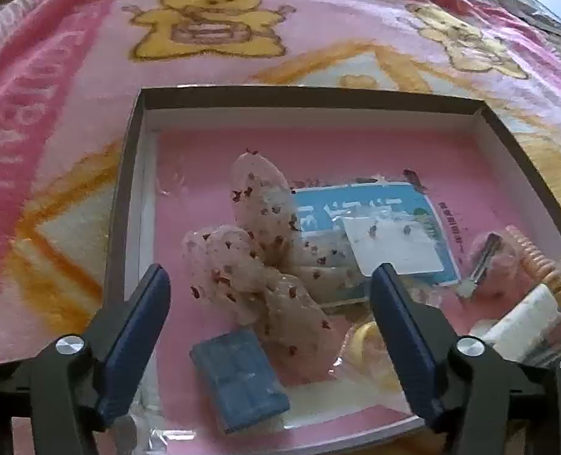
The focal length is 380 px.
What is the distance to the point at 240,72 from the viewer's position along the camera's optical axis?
12.79 inches

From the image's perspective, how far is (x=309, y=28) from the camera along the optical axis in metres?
0.400

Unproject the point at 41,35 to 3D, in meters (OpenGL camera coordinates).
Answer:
(-0.273, 0.210, -0.322)

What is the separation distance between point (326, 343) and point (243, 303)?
0.144 ft

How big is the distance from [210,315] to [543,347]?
193 mm

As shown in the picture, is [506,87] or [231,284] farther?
[506,87]

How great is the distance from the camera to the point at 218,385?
0.149 metres

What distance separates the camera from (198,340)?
18.4 cm

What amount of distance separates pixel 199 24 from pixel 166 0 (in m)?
0.086

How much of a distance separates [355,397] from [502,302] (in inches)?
4.71

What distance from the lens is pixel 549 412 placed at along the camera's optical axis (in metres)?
0.059

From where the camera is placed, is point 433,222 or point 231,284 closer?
point 231,284

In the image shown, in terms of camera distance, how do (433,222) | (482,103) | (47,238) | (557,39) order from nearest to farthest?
(47,238) < (433,222) < (482,103) < (557,39)

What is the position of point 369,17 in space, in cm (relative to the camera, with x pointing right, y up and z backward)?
(12.5, 28.4, -44.7)

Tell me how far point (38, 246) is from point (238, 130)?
0.165 metres

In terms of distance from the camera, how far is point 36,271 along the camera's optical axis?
19.0cm

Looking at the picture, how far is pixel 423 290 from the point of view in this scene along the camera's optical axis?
8.33 inches

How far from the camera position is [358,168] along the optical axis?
0.272 m

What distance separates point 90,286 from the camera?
0.631 feet

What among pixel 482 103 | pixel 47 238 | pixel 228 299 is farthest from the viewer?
pixel 482 103

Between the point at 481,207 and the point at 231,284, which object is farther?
the point at 481,207

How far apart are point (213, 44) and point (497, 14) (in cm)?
64.1

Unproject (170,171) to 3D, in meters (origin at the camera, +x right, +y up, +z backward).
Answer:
(-0.074, 0.037, -0.244)
